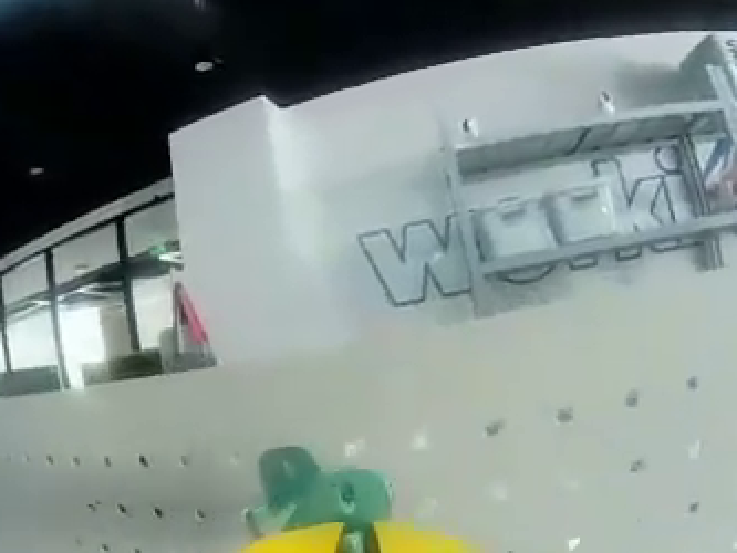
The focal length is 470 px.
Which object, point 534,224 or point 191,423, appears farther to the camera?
point 534,224

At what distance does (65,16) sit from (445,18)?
78.03 inches

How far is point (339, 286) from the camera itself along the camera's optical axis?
9.086 feet

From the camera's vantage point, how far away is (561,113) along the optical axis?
2.495 meters

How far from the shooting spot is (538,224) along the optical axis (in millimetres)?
1973

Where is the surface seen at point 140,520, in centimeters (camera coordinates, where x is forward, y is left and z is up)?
(18.4, 10.9, -11.7)

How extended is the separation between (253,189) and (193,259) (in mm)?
571

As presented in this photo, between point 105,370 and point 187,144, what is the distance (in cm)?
212.8

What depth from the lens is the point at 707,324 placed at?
13.8 cm

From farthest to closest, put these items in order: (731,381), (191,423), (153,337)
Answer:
1. (153,337)
2. (191,423)
3. (731,381)

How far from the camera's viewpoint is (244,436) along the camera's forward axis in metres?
0.173

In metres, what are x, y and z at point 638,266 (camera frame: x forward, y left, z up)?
(2.386, -1.555, 0.077)

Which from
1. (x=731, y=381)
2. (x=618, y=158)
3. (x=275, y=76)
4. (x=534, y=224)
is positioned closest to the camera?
(x=731, y=381)

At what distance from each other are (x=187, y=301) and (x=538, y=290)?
6.660ft

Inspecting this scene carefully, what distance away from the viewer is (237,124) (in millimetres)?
2740

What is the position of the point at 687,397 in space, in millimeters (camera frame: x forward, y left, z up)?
(138, -116, -42)

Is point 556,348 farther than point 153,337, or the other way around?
point 153,337

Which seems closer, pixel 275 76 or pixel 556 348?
pixel 556 348

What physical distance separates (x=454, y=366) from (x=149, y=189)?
404.4cm

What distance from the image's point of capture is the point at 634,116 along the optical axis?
1.863m

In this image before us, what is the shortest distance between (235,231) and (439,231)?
118.3cm

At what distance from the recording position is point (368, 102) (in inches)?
109.65

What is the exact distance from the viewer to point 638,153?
2361 millimetres
